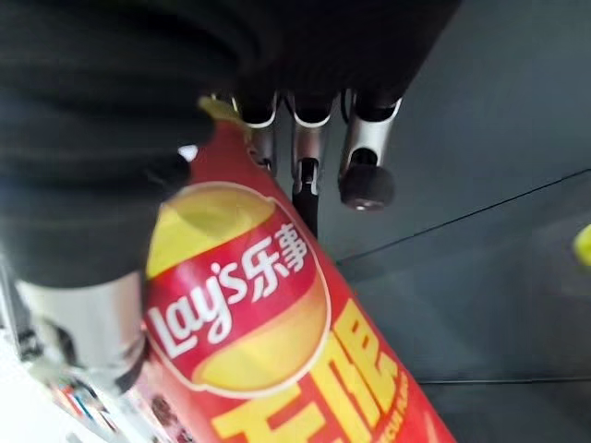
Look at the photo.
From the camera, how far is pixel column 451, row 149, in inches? 10.3in
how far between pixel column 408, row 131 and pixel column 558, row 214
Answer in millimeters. 155mm
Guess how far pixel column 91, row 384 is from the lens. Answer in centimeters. 7.2cm
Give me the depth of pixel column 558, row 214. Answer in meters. 0.264m
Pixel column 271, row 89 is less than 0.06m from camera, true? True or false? false
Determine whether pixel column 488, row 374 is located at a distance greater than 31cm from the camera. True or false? true
